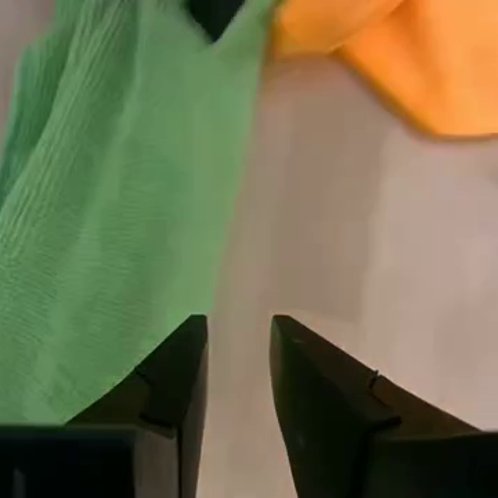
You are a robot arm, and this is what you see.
Measured sideways from the fingers, the position of the orange cloth at (491, 67) is 127 millimeters to the right.
In the pointing direction, the distance still to close between the jaws and the orange cloth at (491, 67) is 125 millimeters.
To be level with the green towel at (93, 271), the gripper must still advance 53 millimeters.
